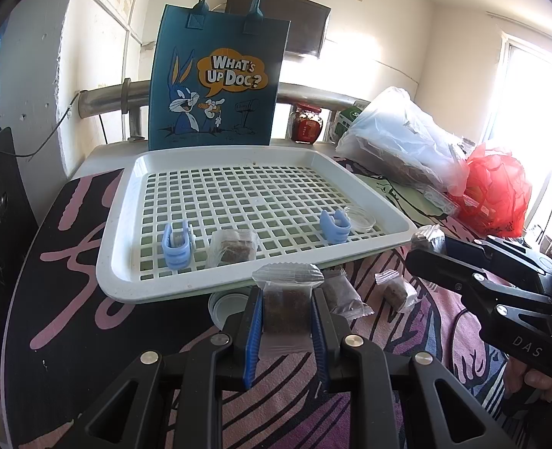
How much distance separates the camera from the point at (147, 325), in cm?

13.8

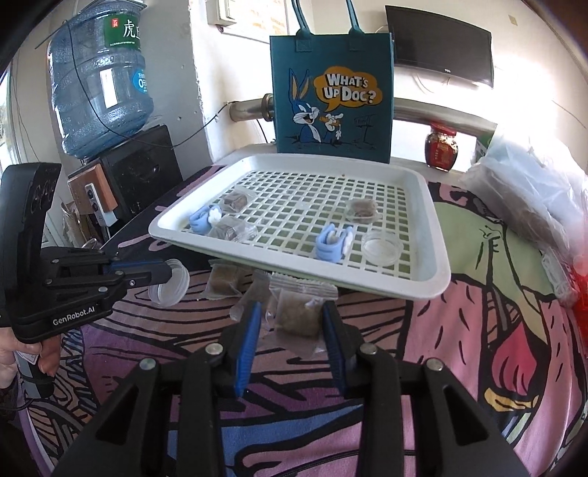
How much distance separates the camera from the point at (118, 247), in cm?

26.8

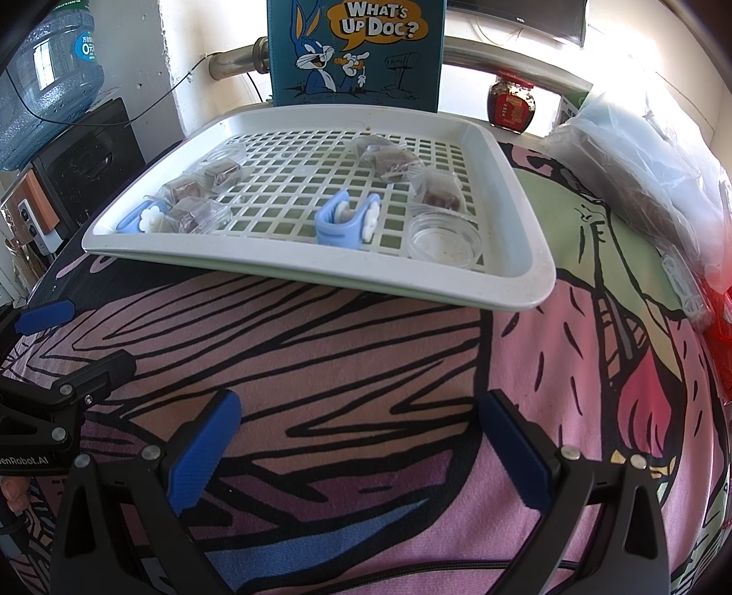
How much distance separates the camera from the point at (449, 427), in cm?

10.5

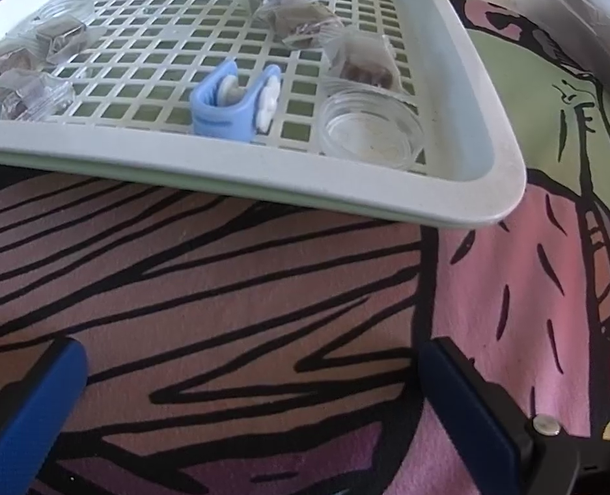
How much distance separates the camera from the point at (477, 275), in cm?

13.8

